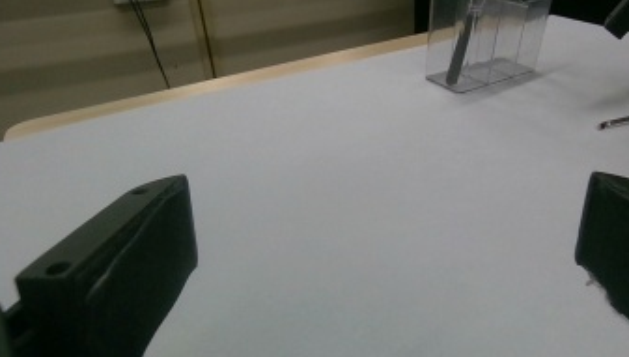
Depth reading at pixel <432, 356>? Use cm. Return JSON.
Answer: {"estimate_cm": 18.6}
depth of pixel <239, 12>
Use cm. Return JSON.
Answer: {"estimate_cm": 146.2}
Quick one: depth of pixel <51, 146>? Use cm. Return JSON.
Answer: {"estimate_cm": 37.2}
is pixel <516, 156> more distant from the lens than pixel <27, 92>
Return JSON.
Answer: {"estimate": false}
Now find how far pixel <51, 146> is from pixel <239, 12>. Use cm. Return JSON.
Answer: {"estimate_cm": 123.2}
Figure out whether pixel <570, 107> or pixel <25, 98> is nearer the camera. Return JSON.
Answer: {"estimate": "pixel <570, 107>"}
